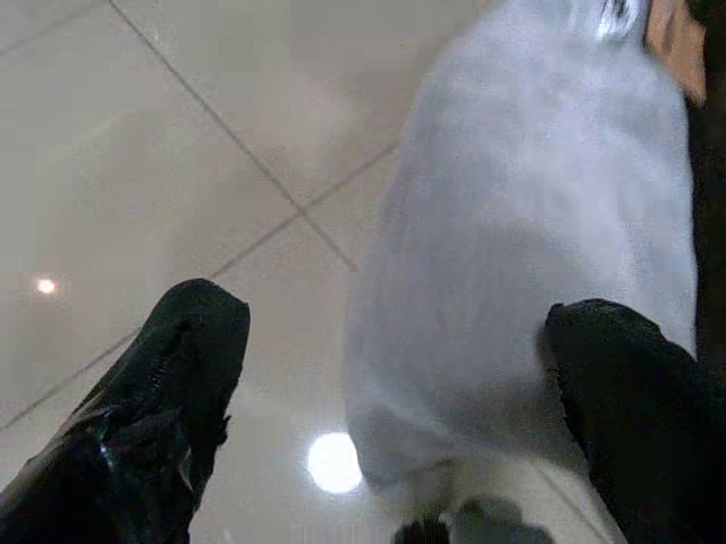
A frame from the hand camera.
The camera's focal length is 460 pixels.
farthest of pixel (x=646, y=22) and pixel (x=546, y=371) = Pixel (x=646, y=22)
greater camera distance (pixel (x=483, y=313), pixel (x=684, y=68)) = Pixel (x=684, y=68)
depth order pixel (x=682, y=439) vs the pillow seen at (x=532, y=226) - farther = The pillow seen at (x=532, y=226)
